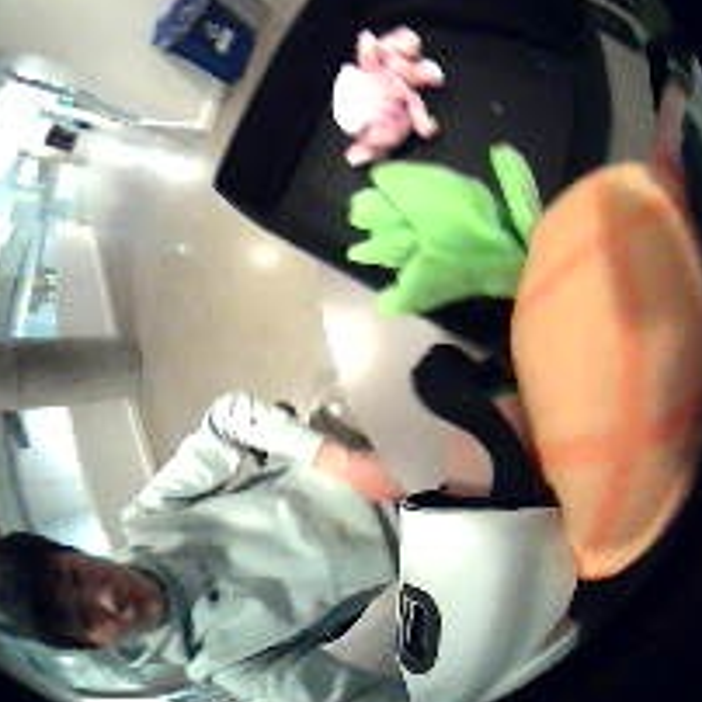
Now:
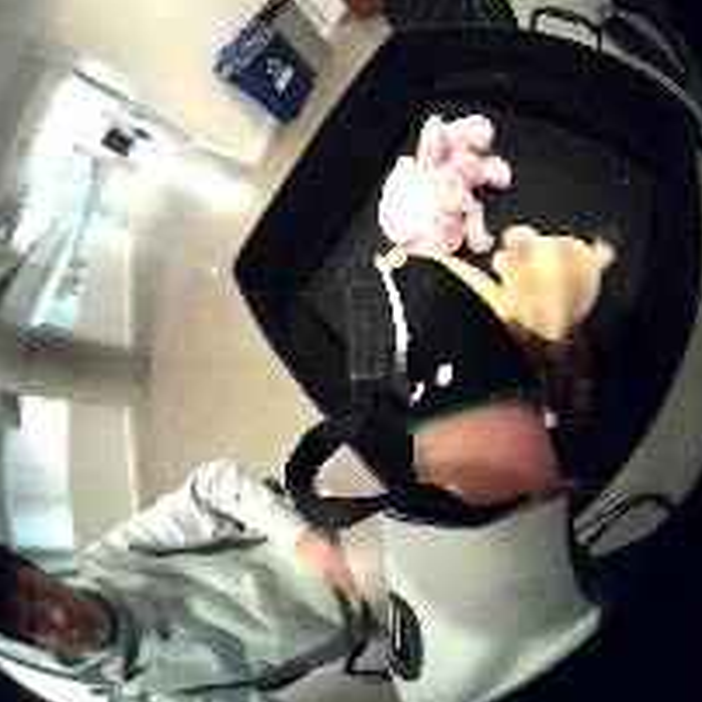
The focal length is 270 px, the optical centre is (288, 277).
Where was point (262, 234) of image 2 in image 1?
[237, 151]
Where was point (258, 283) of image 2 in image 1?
[242, 198]
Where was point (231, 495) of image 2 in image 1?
[246, 421]
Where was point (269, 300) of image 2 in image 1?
[251, 208]
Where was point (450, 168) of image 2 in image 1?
[388, 72]
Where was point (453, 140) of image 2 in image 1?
[385, 50]
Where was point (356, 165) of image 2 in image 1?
[308, 84]
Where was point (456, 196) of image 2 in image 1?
[394, 85]
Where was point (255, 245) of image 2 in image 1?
[233, 160]
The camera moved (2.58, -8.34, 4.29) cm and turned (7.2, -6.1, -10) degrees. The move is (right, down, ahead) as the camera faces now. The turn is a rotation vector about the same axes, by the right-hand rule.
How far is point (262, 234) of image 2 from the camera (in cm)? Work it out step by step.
Match in image 1: (237, 151)
Lens distortion: too large to triangulate
Estimated depth ≈ 32.4 cm
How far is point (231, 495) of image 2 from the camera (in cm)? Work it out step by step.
Match in image 1: (246, 421)
Lens distortion: too large to triangulate
Estimated depth ≈ 40.9 cm
